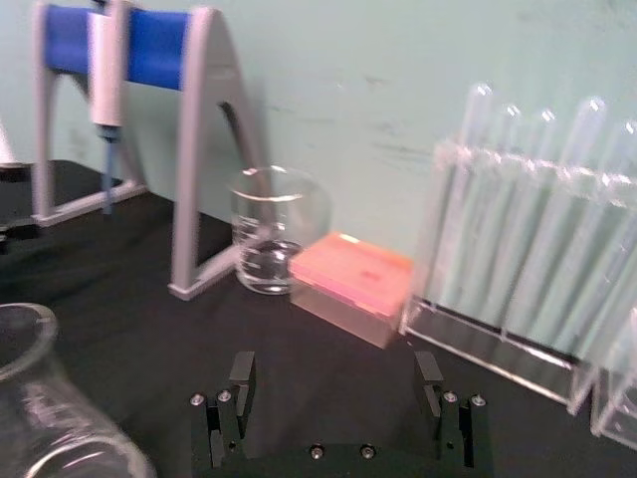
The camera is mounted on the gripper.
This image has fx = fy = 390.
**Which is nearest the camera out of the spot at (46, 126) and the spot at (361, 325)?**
The spot at (361, 325).

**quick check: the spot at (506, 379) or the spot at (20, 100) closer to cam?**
The spot at (506, 379).

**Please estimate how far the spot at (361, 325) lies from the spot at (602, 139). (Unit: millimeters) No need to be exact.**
244 millimeters.

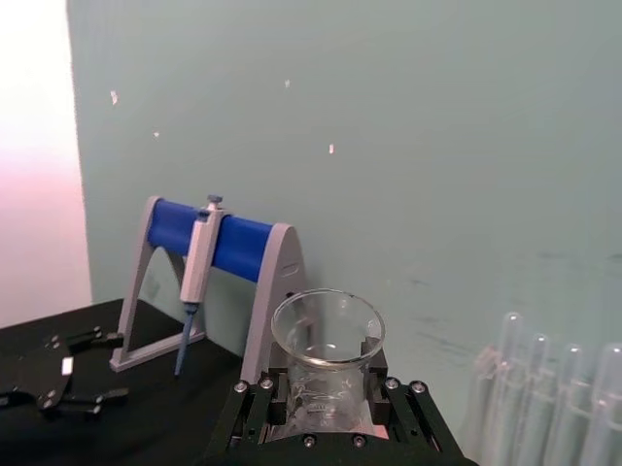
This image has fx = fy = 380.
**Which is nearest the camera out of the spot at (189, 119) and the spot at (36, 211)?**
The spot at (189, 119).

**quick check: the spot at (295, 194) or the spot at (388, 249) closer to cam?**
The spot at (388, 249).

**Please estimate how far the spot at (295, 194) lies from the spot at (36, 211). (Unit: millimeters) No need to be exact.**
779 millimeters.

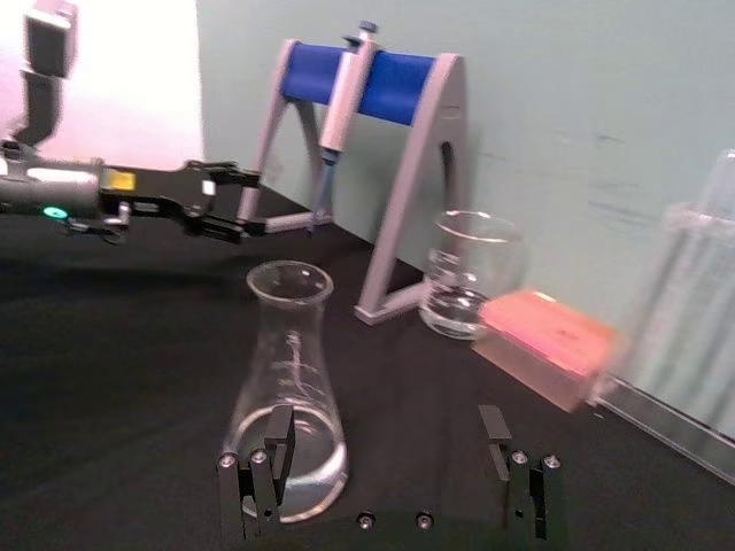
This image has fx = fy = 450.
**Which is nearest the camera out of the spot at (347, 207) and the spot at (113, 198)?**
The spot at (113, 198).

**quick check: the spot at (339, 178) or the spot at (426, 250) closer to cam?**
The spot at (426, 250).

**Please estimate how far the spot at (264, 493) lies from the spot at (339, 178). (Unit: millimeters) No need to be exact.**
647 millimeters.

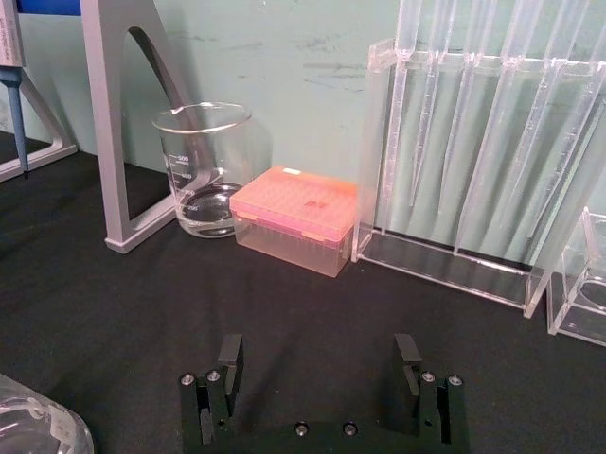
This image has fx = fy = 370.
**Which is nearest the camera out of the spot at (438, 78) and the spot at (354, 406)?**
The spot at (354, 406).

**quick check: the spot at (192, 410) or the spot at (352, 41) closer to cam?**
The spot at (192, 410).

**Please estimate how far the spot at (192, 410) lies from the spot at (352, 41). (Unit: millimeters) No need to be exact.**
308 millimeters.

